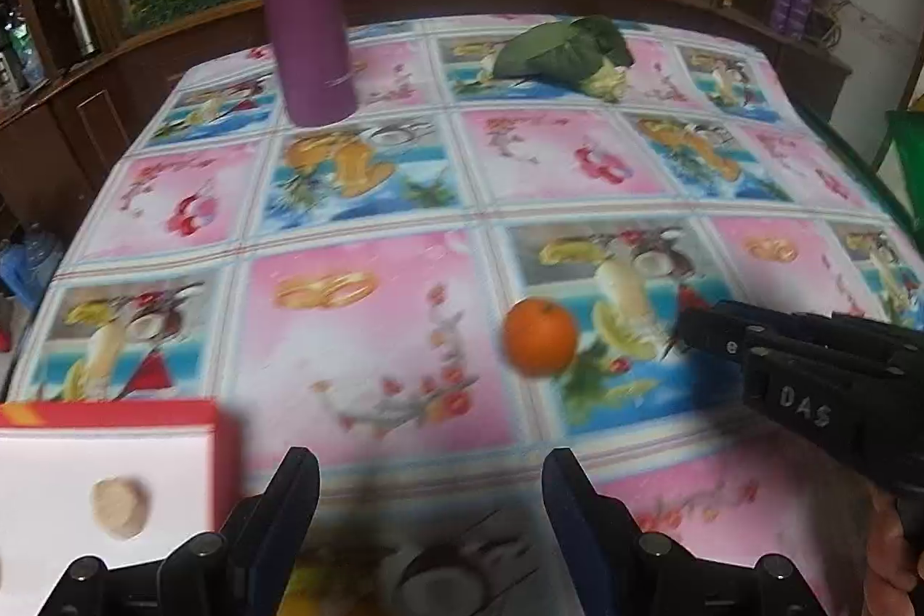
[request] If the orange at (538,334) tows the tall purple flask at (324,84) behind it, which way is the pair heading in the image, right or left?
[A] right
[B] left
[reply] A
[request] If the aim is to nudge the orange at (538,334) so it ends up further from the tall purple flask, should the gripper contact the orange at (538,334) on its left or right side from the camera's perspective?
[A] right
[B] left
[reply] B
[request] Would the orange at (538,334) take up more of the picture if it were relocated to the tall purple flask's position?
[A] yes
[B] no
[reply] B
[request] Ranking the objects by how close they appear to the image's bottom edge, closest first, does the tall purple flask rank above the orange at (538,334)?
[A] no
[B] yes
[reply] A
